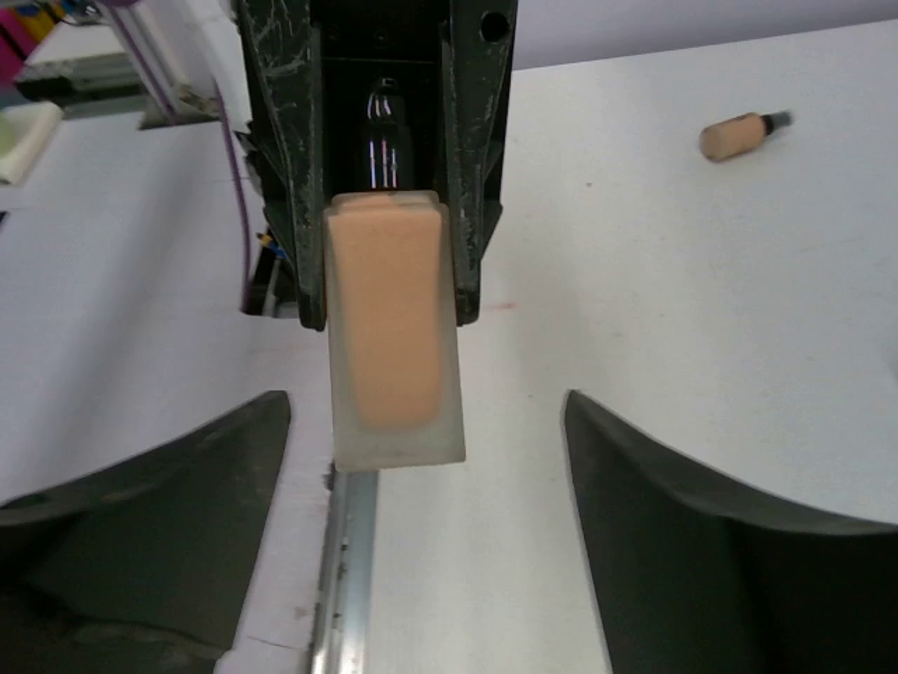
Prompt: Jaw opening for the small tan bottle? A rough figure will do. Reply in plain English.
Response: Side to side, the width of the small tan bottle is about 39mm.

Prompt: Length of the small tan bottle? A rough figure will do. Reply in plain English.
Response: Along its longest axis, the small tan bottle measures 102mm.

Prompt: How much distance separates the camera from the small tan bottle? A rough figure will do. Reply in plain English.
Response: The camera is separated from the small tan bottle by 564mm.

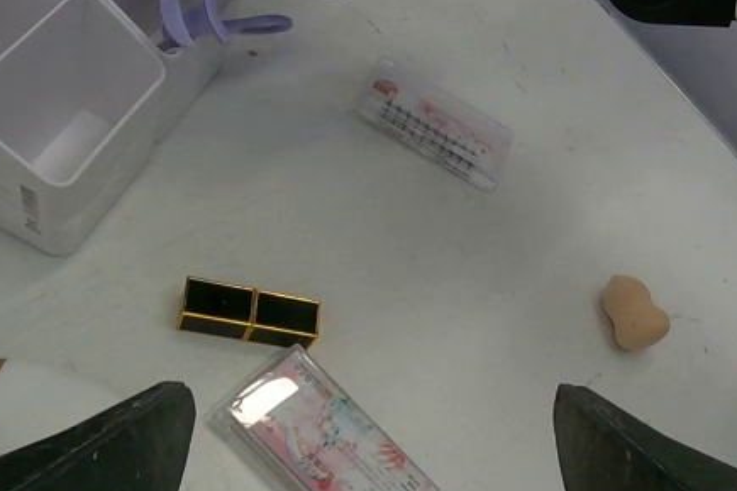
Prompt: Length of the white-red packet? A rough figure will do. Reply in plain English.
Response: Along its longest axis, the white-red packet measures 118mm.

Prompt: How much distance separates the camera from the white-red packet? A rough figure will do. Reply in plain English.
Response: The camera is separated from the white-red packet by 504mm.

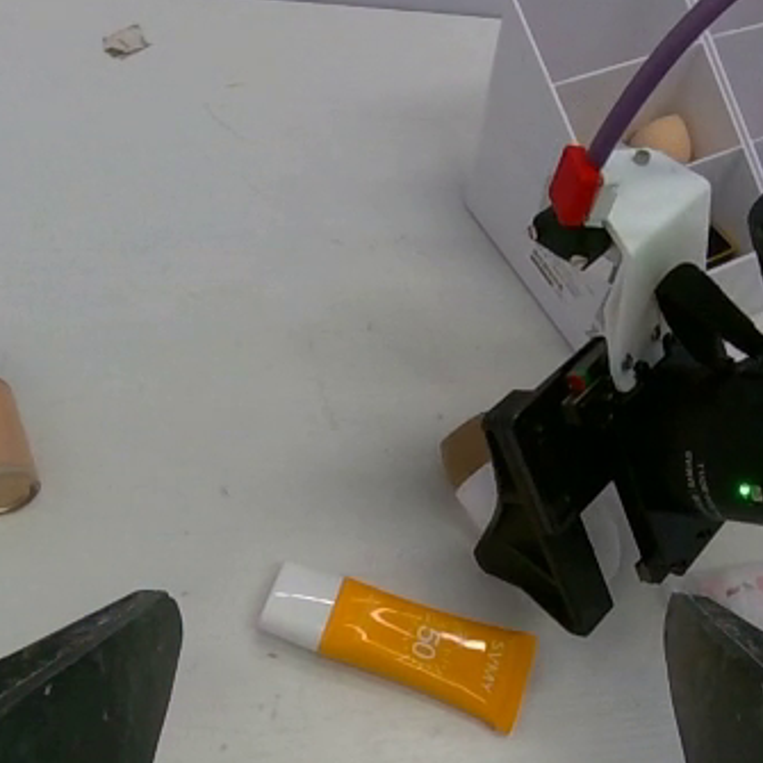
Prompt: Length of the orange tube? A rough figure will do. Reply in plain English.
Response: Along its longest axis, the orange tube measures 117mm.

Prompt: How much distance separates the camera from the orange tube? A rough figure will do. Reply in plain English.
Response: The camera is separated from the orange tube by 377mm.

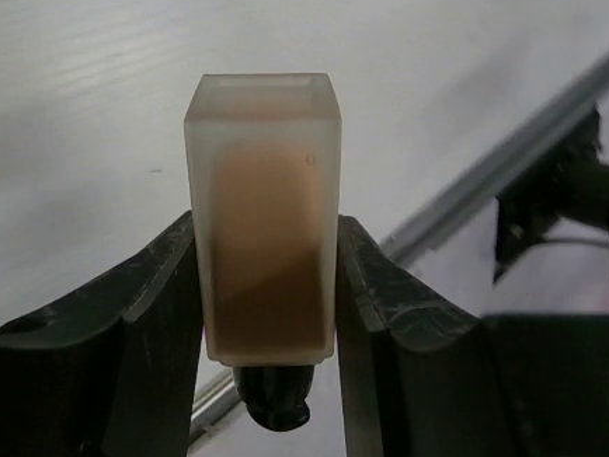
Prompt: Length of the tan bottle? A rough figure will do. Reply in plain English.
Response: Along its longest axis, the tan bottle measures 72mm.

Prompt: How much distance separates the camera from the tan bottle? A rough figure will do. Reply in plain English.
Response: The camera is separated from the tan bottle by 113mm.

